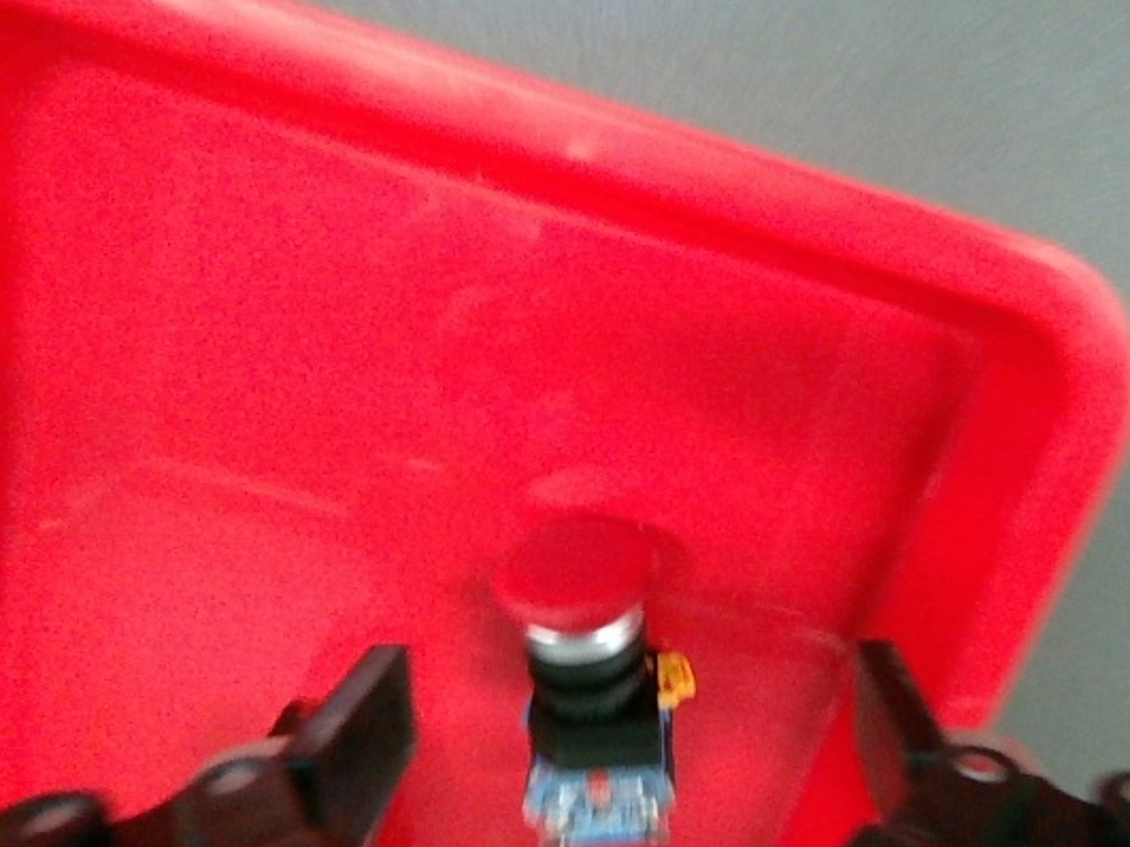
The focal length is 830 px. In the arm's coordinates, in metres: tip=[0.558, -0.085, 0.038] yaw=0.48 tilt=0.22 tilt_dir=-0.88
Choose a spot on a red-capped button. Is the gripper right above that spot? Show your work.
Red-capped button: at (579, 571)
Spot straight below the gripper: (636, 626)
Gap right in the picture ≈ -0.013 m
Gap up in the picture ≈ 0.009 m
Picture right, in the arm's axes = (cos(yaw), sin(yaw)) = (cos(0.48), sin(0.48)) = (0.887, 0.462)
Picture up, in the arm's axes = (-sin(yaw), cos(yaw)) = (-0.462, 0.887)
Move = gap right × picture right + gap up × picture up = -0.013 × (0.887, 0.462) + 0.009 × (-0.462, 0.887) = (-0.016, 0.002) m
New position = tip + move = (0.558, -0.085) + (-0.016, 0.002) = (0.542, -0.083) m
Distance to move = √((-0.016)² + 0.002²) = 0.016 m
Lined up (within 0.02 m)? 0.016 < 0.02, so yes
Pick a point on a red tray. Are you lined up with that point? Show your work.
Red tray: at (367, 301)
Spot straight below the gripper: (636, 626)
Gap right in the picture ≈ -0.058 m
Gap up in the picture ≈ 0.073 m
Picture right, in the arm's axes = (cos(yaw), sin(yaw)) = (cos(0.48), sin(0.48)) = (0.887, 0.462)
Picture up, in the arm's axes = (-sin(yaw), cos(yaw)) = (-0.462, 0.887)
Move = gap right × picture right + gap up × picture up = -0.058 × (0.887, 0.462) + 0.073 × (-0.462, 0.887) = (-0.085, 0.038) m
New position = tip + move = (0.558, -0.085) + (-0.085, 0.038) = (0.473, -0.047) m
Distance to move = √((-0.085)² + 0.038²) = 0.093 m
Lined up (within 0.02 m)? 0.093 ≥ 0.02, so no
